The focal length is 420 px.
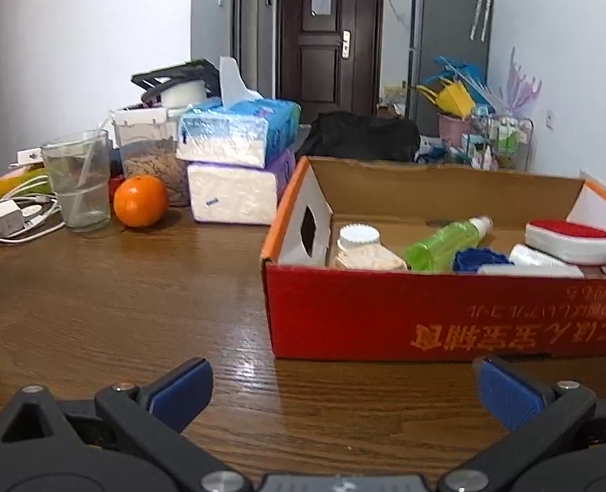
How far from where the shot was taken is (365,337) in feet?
0.813

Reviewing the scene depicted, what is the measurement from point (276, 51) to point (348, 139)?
10.681ft

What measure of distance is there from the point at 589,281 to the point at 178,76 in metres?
0.469

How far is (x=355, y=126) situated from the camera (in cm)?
171.2

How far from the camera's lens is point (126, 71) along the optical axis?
254.6 centimetres

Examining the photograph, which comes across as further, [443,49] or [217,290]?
[443,49]

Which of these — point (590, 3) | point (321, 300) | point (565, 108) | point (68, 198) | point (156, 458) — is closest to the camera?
point (156, 458)

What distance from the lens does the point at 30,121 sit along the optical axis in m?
2.821

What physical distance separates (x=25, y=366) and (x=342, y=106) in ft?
15.369

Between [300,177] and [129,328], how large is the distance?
19.6 cm

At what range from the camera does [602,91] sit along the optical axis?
1131mm

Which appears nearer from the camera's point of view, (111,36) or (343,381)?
(343,381)

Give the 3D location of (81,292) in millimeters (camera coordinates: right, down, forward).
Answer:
(-201, 40, 338)

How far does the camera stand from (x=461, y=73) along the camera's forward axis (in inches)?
88.36

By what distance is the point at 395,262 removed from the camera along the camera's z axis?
306 mm

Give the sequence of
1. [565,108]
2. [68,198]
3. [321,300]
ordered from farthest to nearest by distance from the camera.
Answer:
[565,108] > [68,198] > [321,300]

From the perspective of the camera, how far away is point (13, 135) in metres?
2.902

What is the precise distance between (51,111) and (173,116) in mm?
3104

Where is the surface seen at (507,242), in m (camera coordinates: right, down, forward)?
(0.217, -0.005, 0.407)

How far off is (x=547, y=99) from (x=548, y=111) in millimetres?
63

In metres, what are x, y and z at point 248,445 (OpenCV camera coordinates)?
(-0.031, 0.105, 0.203)

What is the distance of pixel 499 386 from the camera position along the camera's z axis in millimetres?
112
